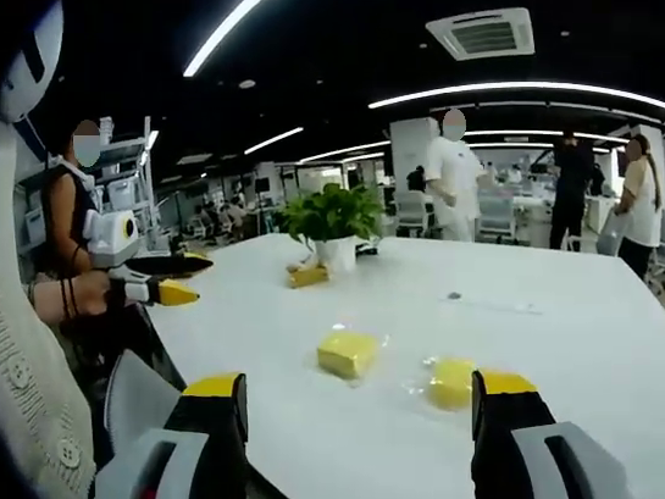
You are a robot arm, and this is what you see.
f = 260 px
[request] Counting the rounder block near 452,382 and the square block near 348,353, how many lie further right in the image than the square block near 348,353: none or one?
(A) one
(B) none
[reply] A
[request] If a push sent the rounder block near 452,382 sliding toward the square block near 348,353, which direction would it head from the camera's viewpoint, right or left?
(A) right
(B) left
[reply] B
